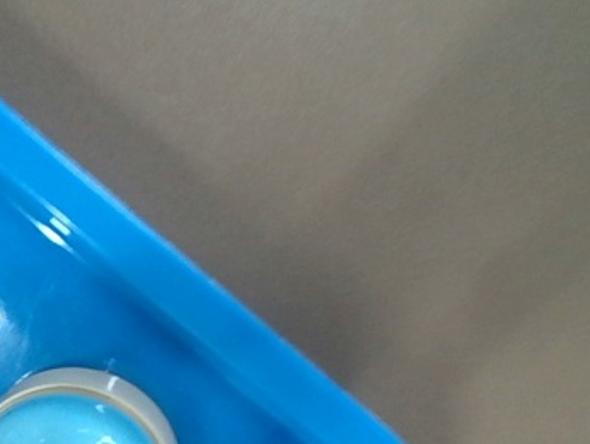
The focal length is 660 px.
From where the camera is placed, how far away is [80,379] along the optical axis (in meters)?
0.18

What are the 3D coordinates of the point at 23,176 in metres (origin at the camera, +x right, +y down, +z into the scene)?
(-0.067, -0.011, 0.157)

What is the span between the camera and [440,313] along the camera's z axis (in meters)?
0.21

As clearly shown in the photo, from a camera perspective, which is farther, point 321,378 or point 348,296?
point 348,296

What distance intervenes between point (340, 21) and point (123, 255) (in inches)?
3.56

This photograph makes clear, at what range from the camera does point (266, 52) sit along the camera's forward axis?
0.19 m

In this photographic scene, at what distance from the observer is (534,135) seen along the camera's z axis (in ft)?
0.67

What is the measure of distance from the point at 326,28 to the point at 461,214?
0.219 ft

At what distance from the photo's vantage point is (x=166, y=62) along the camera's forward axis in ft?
0.62

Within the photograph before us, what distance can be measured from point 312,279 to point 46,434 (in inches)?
3.48

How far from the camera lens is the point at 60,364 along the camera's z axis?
19.4cm

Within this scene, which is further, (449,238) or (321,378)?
(449,238)

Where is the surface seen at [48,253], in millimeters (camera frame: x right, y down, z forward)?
(-74, 9, 190)

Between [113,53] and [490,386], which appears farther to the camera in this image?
[490,386]

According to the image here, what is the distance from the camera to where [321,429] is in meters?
0.17

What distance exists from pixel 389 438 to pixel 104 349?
0.286ft

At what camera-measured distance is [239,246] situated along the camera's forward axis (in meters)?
0.20

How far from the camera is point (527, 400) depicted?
0.699 feet

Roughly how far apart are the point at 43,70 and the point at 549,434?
0.19 m

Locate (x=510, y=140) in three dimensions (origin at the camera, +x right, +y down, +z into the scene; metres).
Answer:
(0.062, -0.023, 0.202)
